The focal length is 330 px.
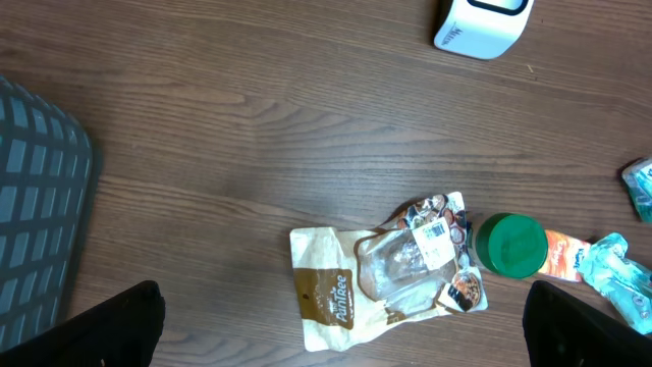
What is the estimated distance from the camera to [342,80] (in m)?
0.411

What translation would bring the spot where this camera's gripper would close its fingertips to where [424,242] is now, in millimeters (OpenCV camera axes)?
(109, 30, 274)

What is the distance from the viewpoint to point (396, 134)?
414 millimetres

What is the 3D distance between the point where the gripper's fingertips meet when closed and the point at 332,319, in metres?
0.296

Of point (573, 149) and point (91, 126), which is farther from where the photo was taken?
point (573, 149)

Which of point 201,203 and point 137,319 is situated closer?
point 137,319

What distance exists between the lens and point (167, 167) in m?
0.385

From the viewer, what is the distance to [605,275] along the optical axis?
39.6 centimetres

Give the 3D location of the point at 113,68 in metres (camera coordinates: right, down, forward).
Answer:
(-0.251, -0.136, 0.384)

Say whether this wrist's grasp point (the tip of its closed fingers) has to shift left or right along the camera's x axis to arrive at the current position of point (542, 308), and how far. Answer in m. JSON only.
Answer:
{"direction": "right", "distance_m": 0.049}

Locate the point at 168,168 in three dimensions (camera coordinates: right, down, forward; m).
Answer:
(-0.185, -0.019, 0.385)

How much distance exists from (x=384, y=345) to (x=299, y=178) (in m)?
0.226

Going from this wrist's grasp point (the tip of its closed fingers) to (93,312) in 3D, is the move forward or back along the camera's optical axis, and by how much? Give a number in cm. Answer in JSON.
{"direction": "back", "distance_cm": 2.3}

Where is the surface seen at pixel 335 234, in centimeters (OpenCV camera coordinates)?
(0.9, 5.4, 35.6)

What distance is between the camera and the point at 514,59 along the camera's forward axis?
43.5 centimetres

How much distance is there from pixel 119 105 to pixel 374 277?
35.7 cm

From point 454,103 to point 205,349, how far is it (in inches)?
16.79

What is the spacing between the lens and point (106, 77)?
38.3 centimetres

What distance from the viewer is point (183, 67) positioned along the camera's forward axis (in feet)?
1.287

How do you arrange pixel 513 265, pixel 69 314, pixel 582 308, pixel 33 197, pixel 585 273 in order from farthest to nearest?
pixel 585 273, pixel 69 314, pixel 513 265, pixel 33 197, pixel 582 308

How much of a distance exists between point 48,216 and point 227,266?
17.6 centimetres

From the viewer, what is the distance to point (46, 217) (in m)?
0.283

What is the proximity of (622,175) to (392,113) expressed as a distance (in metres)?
0.317

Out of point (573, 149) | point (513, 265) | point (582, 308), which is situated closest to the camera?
point (582, 308)

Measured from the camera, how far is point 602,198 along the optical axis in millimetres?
437

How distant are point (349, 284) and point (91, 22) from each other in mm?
424
